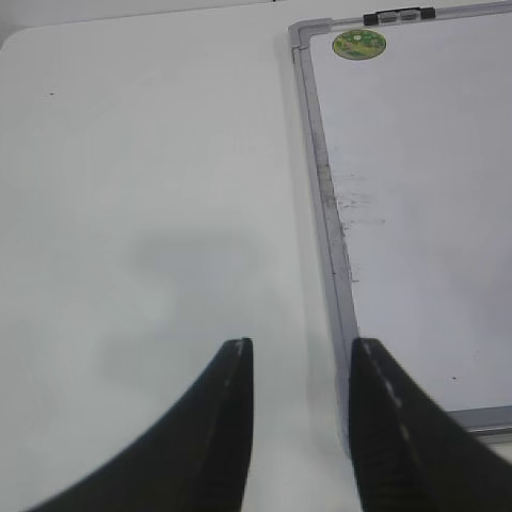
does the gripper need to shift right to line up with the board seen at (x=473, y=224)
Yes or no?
Yes
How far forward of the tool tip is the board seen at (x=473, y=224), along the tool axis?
Approx. 26.9 centimetres.
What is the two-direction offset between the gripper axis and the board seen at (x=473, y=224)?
Right: 13.0 centimetres / down: 5.5 centimetres.
